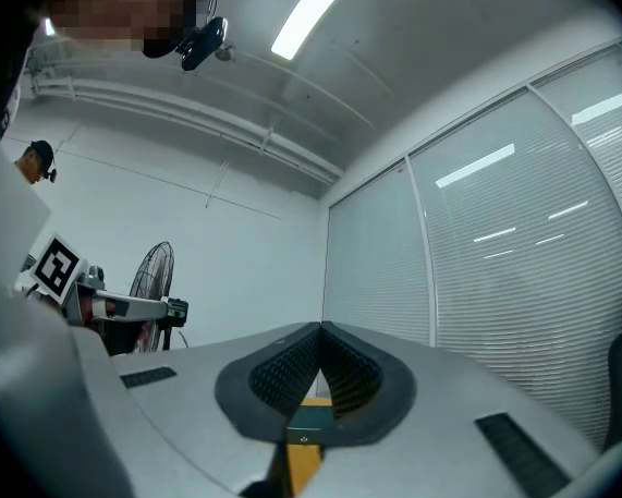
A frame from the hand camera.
the surface at (366, 262) camera distance ... 1.33 m.
the surface at (336, 147) depth from viewpoint ... 2.35 m.
viewer distance to the surface at (193, 140) ... 1.71 m.
the surface at (367, 177) compared to the surface at (306, 288), nearer ... The surface at (367, 177).
depth of the surface at (273, 209) ... 2.01 m.
